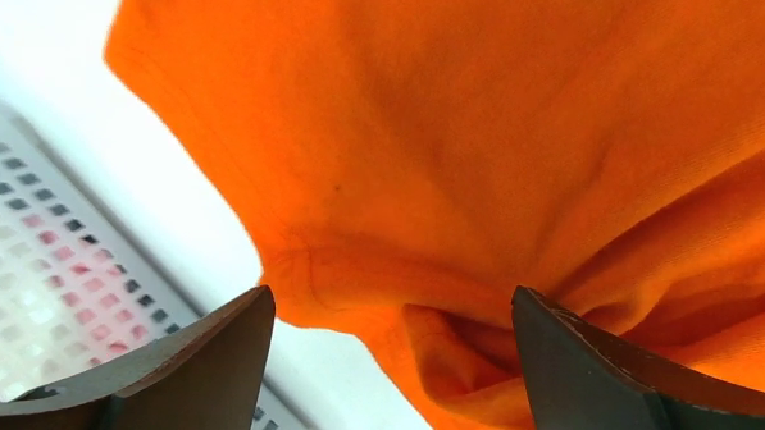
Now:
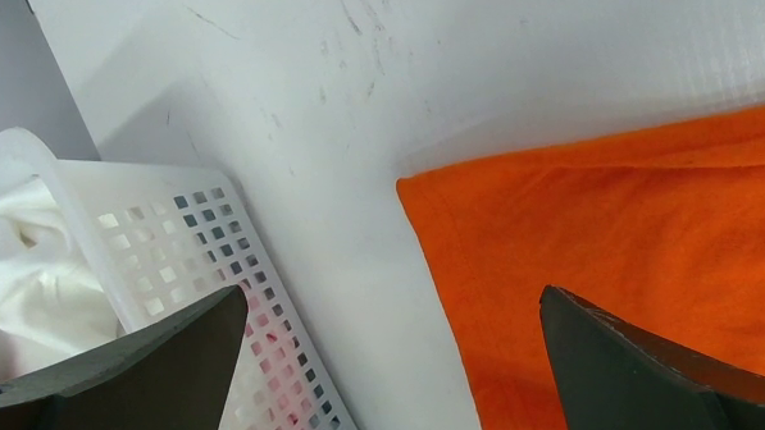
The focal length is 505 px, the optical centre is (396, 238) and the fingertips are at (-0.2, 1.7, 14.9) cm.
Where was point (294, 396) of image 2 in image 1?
[119, 324]
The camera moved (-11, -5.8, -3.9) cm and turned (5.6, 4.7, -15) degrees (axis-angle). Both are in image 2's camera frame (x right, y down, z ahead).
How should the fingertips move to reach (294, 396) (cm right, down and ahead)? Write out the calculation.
In image 1: (119, 324)
Lens distortion: small
With the camera's turn undone = (119, 324) rotated by (-5.6, -4.7, 15) degrees = (37, 295)
Disparity in x = 37 - 294 = -257 px
Pixels from centre = 37 - 396 = -359 px
Depth = (focal length * move right - pixels from centre * move ahead) / disparity = (505 * (-11) - (-359) * (-3.9)) / (-257) = (-5555 - 1400.1) / (-257) = -6955.1 / (-257) = 27.1 cm
Right of the camera = (x - centre x) * depth / focal length = (294 - 396) * 27.1 / 505 = -5.5 cm
Down from the camera = (y - centre y) * depth / focal length = (396 - 238) * 27.1 / 505 = 8.5 cm
Offset = (right, down, depth) - fingertips = (-5.5, 8.5, 27.1) - (-0.2, 1.7, 14.9) = (-5.3, 6.8, 12.2) cm
Would closing now pinch that exact spot? no
